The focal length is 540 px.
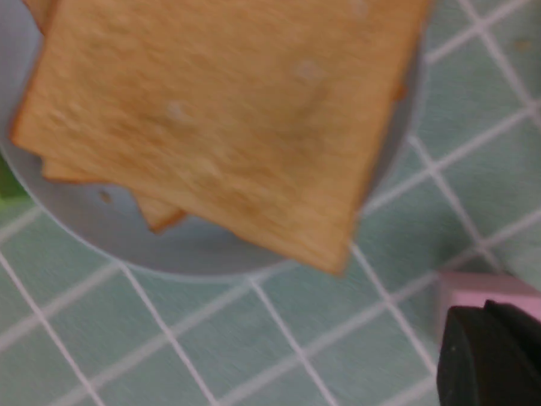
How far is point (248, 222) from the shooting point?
20.8 centimetres

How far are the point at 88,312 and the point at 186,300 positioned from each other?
48 millimetres

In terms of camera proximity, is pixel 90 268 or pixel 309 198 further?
pixel 90 268

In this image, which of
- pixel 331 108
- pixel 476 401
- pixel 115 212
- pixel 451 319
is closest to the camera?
pixel 476 401

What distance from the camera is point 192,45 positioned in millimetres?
208

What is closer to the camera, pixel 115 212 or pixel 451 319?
pixel 451 319

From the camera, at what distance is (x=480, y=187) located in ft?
0.79

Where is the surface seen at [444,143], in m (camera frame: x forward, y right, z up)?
(0.242, 0.077, 0.027)

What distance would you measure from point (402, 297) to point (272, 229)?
0.08 meters

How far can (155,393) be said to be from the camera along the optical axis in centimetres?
25.8

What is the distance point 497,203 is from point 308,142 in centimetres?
9.6

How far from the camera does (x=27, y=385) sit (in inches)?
10.39

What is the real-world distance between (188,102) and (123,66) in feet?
0.09

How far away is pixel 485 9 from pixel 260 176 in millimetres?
126

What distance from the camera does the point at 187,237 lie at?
24.6 cm

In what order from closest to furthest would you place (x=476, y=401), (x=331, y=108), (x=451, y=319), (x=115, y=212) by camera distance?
(x=476, y=401) < (x=451, y=319) < (x=331, y=108) < (x=115, y=212)

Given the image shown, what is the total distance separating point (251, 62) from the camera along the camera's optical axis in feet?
0.68

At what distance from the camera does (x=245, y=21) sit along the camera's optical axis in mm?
206

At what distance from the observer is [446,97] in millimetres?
241

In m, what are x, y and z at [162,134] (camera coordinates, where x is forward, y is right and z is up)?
(0.210, -0.042, 0.027)

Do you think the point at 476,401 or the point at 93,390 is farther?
the point at 93,390

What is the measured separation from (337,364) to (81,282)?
127mm

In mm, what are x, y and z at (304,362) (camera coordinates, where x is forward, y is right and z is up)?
(251, 16, -74)
